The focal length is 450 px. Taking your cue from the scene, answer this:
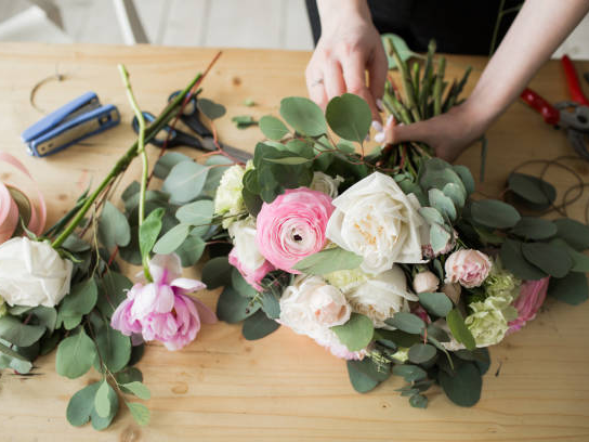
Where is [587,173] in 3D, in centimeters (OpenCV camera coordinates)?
(55, -9, 85)

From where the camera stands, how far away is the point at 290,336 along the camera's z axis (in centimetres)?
68

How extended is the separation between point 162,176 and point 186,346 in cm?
29

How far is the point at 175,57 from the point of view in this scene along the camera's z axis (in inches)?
36.8

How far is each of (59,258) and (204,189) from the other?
8.6 inches

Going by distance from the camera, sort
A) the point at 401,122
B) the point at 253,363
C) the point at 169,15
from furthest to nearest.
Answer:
the point at 169,15 → the point at 401,122 → the point at 253,363

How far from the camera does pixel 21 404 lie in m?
0.61

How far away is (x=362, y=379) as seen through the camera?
64 cm

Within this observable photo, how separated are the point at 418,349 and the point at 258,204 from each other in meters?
0.27

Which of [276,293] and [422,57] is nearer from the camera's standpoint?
[276,293]

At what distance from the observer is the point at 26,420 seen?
1.97 ft

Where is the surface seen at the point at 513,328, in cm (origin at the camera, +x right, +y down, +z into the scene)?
(31, 15, 65)

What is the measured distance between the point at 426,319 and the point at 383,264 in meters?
0.13

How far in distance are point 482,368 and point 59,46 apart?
989 millimetres

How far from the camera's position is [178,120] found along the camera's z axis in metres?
0.86

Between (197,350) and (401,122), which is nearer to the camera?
(197,350)

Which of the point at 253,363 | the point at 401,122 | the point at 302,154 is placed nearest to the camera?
the point at 302,154

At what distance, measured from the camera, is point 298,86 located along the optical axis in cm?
92

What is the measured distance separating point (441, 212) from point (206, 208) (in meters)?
0.29

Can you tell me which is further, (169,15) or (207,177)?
(169,15)

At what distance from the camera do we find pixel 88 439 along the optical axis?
596 millimetres

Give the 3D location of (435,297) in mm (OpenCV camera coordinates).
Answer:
(161, 87, 512)

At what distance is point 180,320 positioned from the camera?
0.58m
